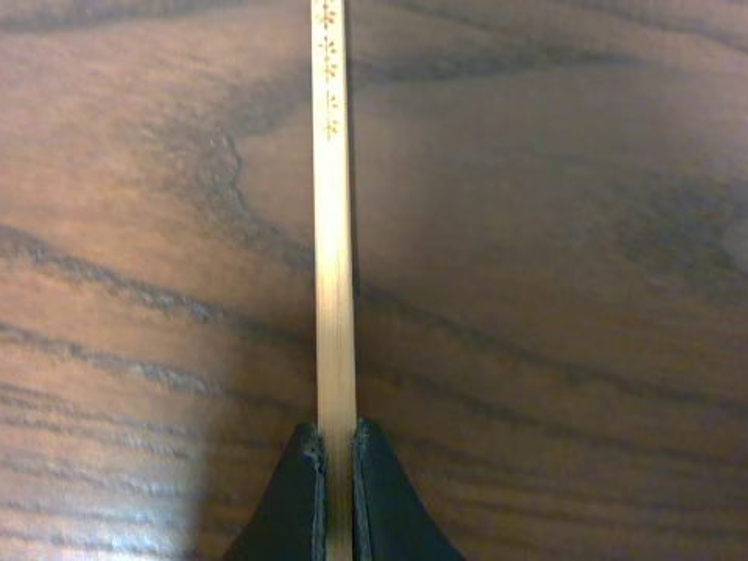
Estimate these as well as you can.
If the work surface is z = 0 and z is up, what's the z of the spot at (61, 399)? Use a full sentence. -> The spot at (61, 399) is 0 in above the work surface.
